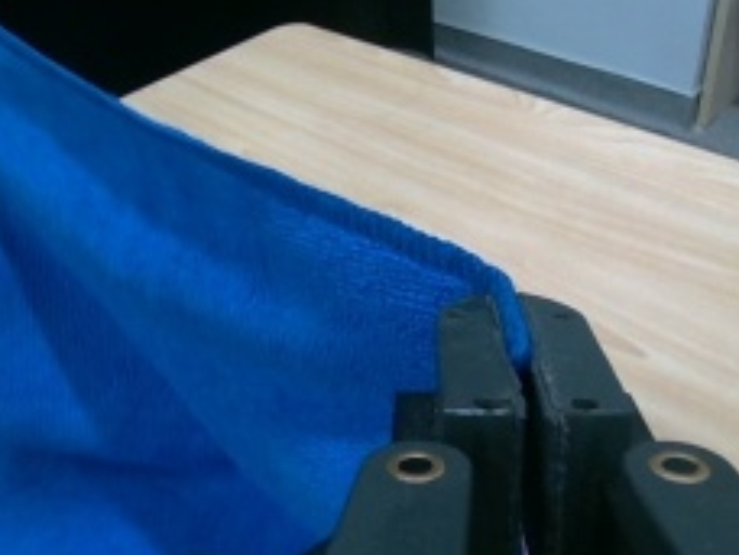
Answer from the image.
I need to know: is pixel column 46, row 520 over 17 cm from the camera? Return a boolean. true
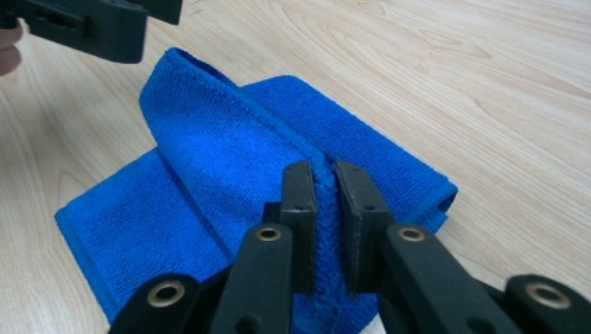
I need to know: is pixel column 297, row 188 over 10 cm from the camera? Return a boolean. false
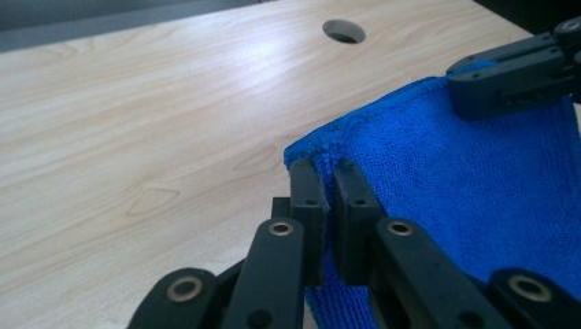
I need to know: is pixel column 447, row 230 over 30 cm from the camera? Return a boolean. false
